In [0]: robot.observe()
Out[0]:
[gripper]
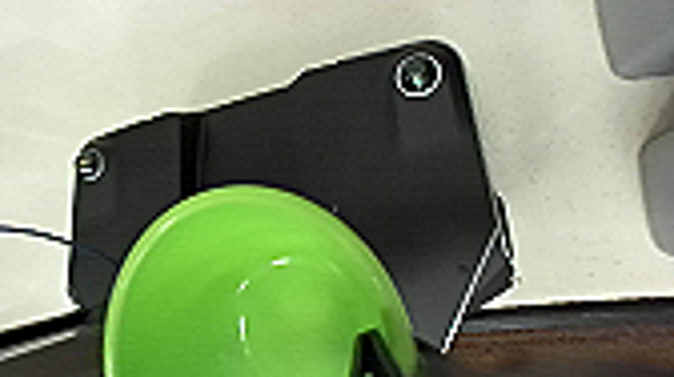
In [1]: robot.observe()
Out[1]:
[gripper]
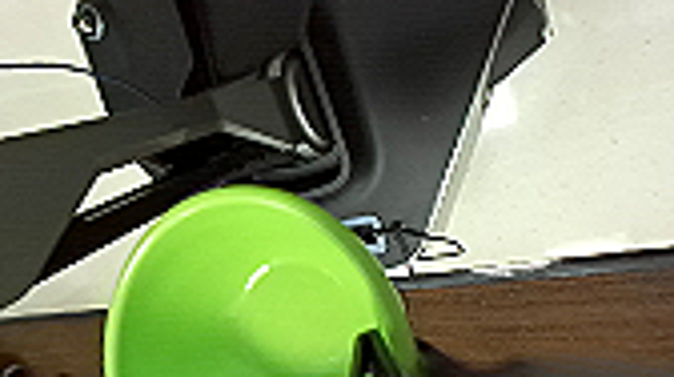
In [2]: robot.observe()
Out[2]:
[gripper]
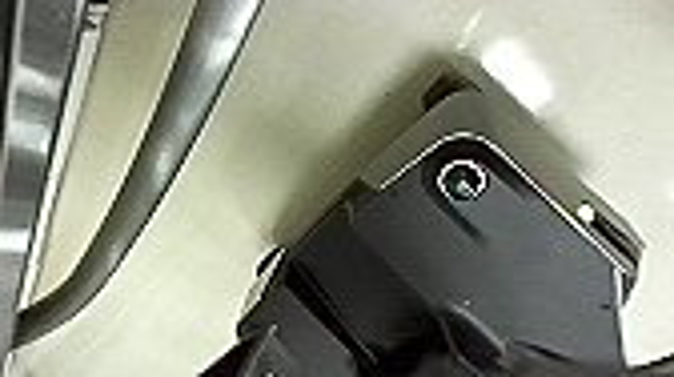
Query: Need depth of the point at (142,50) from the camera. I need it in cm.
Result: About 82.2 centimetres.
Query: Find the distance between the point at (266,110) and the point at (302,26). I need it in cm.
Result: About 19.9 centimetres.
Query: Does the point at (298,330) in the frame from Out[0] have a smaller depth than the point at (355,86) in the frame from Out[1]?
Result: Yes.
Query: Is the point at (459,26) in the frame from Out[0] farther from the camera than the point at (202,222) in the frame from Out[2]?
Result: No.
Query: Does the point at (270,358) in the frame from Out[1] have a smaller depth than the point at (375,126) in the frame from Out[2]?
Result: Yes.
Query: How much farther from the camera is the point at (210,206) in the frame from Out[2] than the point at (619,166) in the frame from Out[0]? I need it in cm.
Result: 39.5 centimetres.
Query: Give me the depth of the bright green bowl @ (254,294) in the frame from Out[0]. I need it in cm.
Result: About 17.1 centimetres.
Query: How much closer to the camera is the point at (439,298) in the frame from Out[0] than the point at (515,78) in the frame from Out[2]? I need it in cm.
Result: 24.8 centimetres.
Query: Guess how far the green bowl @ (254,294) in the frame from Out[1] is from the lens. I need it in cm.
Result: About 19.6 centimetres.
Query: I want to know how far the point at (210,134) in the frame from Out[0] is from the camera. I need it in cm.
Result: About 59.4 centimetres.
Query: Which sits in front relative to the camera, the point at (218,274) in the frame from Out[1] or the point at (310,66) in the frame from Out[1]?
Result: The point at (218,274) in the frame from Out[1].
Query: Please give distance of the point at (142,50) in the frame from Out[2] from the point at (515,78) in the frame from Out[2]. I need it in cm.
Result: About 78.6 centimetres.
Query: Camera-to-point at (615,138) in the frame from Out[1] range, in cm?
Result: About 62.0 centimetres.
